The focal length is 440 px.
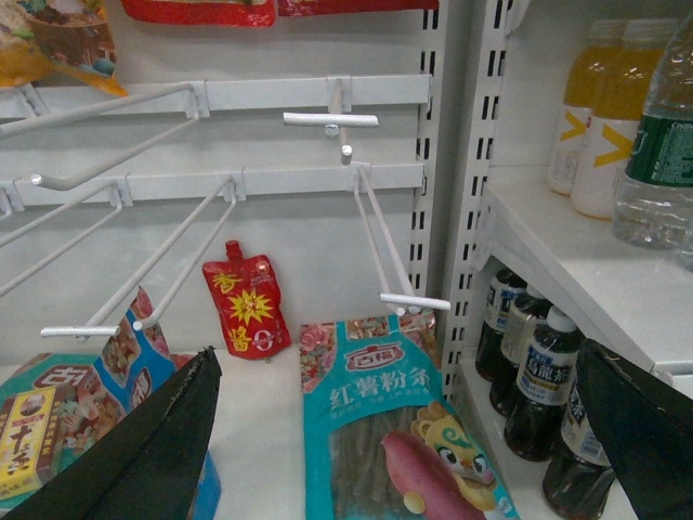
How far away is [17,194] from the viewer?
48.9cm

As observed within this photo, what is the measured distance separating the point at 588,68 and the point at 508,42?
3.65 inches

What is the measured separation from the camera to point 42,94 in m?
0.439

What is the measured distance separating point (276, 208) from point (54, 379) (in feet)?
1.126

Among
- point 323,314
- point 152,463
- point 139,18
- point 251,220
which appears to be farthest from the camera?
point 323,314

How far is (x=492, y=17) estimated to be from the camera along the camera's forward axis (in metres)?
0.470

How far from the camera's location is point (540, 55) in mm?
489

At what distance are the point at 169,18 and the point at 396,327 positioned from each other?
1.535 feet

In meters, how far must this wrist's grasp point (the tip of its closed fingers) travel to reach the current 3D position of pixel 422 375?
0.452

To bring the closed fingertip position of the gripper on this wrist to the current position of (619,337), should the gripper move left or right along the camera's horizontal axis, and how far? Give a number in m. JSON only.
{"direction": "right", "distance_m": 0.175}

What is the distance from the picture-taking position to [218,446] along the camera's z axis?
0.508 meters

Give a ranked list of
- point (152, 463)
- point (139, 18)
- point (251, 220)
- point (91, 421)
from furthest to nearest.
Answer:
point (251, 220) → point (139, 18) → point (91, 421) → point (152, 463)

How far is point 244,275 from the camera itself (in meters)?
0.588

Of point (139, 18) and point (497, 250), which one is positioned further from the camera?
point (497, 250)

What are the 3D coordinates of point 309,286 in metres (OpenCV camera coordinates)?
(-0.067, 0.018, 0.622)

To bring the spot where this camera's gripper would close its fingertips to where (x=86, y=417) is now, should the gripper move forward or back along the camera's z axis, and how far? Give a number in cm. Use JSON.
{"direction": "forward", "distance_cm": 19.4}

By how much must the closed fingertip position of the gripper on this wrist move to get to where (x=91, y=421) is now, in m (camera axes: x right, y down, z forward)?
(-0.190, 0.079, 0.198)

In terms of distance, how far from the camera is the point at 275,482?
1.527 feet

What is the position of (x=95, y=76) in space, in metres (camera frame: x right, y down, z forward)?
(-0.252, -0.193, 0.418)

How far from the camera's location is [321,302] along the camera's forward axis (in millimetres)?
638

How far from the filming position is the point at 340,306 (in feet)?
2.120

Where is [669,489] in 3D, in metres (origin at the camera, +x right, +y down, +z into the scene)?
(0.055, 0.038, 0.076)

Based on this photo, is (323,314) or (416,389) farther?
(323,314)

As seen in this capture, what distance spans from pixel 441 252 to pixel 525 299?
15.0 cm

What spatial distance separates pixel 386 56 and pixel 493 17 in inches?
4.87

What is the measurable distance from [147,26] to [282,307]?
1.223ft

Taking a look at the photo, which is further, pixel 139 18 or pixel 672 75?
pixel 139 18
